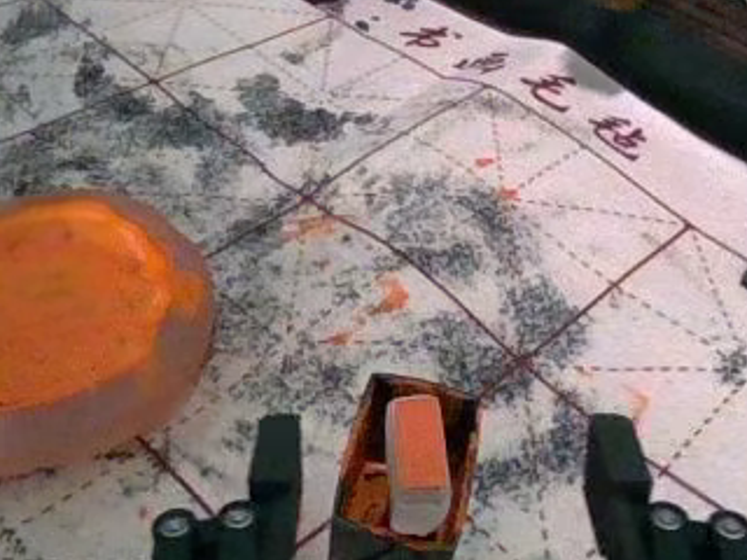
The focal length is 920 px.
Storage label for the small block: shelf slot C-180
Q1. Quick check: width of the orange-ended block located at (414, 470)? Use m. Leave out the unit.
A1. 0.012

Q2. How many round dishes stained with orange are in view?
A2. Just one

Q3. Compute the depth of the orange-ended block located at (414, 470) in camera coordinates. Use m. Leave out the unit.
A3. 0.167

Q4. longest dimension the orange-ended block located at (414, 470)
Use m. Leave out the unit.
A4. 0.029

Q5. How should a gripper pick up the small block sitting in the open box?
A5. Grip its sides gently, avoiding the box walls

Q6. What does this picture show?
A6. A gripper is positioned over a small open box holding an orange-topped block, beside a round dish of orange paste on an ink-stained white mat with grid lines and Chinese characters.

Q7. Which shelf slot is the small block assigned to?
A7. Slot C-180

